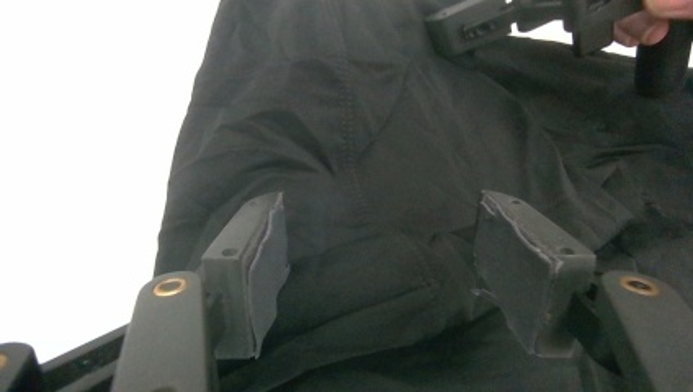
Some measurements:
est. distance the surface at <247, 335> to the surface at <309, 262>:
7.8cm
d(the surface at <62, 275>, the surface at <584, 100>):
30.7cm
distance the surface at <244, 157> to the surface at <525, 296>:
12.1cm
the surface at <38, 242> camera distance:
12.9cm
